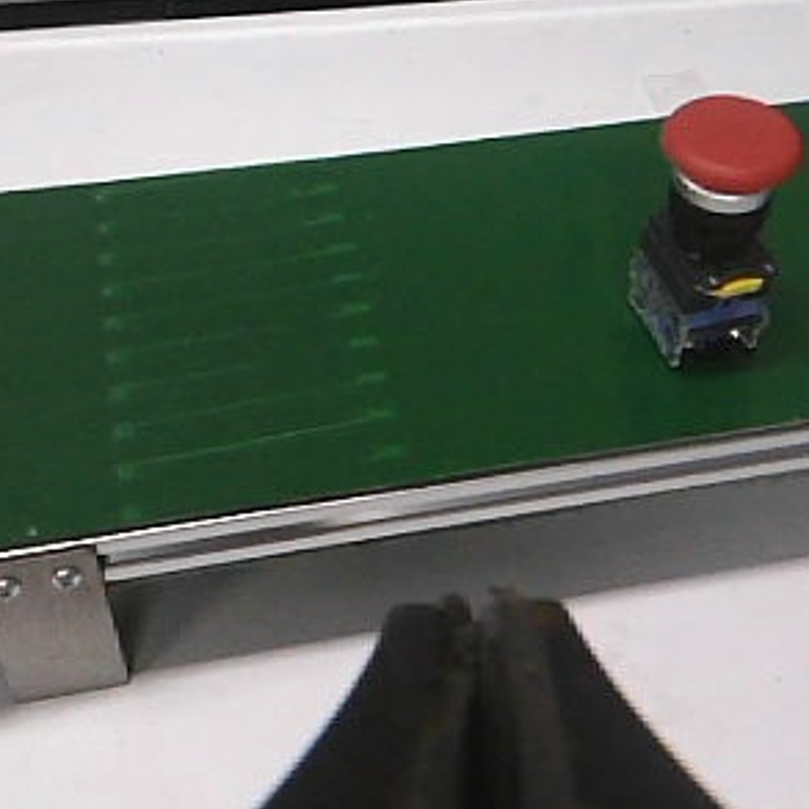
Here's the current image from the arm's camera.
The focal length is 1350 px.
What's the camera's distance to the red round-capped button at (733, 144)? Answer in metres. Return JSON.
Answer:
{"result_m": 0.367}
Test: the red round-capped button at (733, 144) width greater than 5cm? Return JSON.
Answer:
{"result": false}
